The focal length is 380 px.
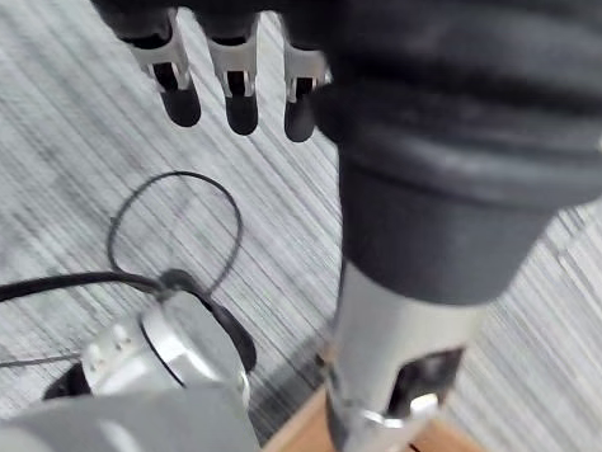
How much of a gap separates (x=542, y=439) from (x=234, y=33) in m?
0.85

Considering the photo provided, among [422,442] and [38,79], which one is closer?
[422,442]

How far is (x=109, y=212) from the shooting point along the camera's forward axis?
512mm

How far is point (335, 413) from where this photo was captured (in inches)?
3.31

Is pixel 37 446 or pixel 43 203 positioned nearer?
pixel 37 446

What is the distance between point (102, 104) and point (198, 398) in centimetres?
51.0

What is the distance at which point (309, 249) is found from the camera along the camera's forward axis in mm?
579

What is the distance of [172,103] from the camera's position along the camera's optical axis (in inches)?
6.60

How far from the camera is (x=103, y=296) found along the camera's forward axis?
0.51 m

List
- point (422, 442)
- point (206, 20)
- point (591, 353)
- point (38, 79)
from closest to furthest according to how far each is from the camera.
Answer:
point (206, 20)
point (422, 442)
point (38, 79)
point (591, 353)

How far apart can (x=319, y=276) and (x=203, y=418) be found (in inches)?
18.94

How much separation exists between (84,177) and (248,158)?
22.0 centimetres

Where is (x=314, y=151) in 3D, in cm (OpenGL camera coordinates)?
(1.9, 11.3, -57.6)

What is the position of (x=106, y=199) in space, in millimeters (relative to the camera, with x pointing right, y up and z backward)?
(-263, 35, -511)

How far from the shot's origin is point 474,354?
2.165ft

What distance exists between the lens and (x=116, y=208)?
0.51 m

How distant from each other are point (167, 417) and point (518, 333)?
730mm

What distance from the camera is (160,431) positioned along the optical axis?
85 millimetres

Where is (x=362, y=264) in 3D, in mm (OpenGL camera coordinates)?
(9, -6, -58)

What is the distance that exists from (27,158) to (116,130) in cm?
11.5

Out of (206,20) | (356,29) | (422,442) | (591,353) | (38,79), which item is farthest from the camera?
(591,353)

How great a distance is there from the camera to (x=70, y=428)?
0.07 meters
